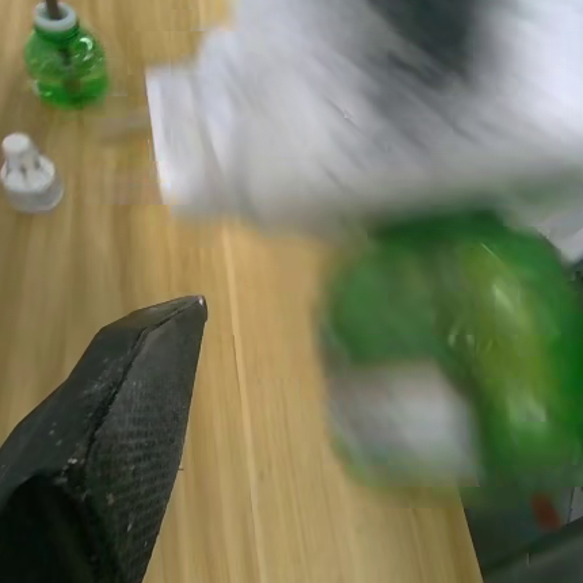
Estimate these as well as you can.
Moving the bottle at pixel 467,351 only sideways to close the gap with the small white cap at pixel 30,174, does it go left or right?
left
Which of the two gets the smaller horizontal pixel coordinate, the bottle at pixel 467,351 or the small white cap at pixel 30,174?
the small white cap
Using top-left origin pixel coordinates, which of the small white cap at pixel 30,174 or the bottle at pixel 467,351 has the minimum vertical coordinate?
the small white cap
